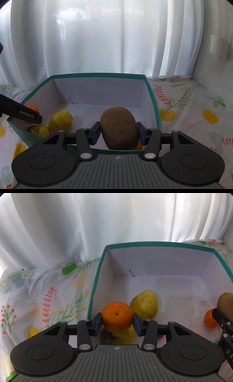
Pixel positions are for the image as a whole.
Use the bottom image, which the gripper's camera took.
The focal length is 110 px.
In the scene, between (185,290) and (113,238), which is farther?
(113,238)

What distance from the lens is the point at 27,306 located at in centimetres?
26.5

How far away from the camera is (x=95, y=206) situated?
21.7 centimetres

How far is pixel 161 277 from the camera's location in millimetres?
287

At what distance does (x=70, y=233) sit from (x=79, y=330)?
0.30 metres

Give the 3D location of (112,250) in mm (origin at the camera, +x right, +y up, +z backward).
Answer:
(-8, 89, -237)

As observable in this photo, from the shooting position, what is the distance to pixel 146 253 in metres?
0.24

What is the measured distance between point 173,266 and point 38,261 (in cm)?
44.2

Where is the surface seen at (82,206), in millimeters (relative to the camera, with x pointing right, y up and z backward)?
(-84, 205, -203)

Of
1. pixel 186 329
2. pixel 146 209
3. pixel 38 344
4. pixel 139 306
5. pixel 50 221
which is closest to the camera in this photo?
pixel 38 344

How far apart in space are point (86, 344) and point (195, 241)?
54.2cm

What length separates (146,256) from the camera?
246 millimetres

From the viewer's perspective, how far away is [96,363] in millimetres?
48

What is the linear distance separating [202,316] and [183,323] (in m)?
0.06

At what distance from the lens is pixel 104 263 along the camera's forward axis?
0.22 metres

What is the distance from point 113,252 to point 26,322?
32.8 centimetres

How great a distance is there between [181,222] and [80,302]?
443 millimetres

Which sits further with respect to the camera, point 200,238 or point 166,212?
point 200,238

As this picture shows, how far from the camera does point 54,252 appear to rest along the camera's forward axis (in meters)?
0.30

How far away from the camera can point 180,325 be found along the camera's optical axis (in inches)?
3.31

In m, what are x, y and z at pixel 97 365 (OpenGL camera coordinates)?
(-0.010, -0.040, -0.046)

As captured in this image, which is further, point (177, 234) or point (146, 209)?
point (177, 234)

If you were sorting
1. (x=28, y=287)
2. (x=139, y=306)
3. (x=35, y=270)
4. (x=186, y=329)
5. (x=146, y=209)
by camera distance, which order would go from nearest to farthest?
1. (x=186, y=329)
2. (x=139, y=306)
3. (x=146, y=209)
4. (x=28, y=287)
5. (x=35, y=270)
